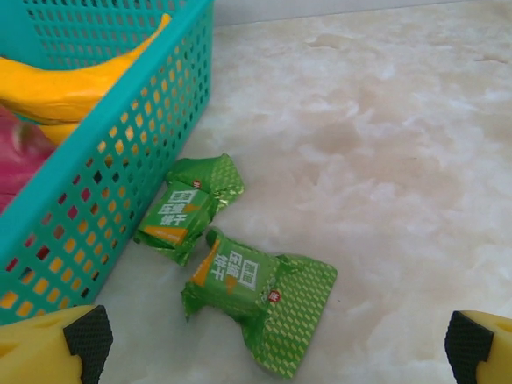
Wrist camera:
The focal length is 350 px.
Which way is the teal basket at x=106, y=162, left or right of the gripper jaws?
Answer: left
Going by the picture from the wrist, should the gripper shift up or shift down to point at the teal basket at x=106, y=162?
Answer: up
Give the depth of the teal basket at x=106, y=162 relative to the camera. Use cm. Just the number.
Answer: 17.6
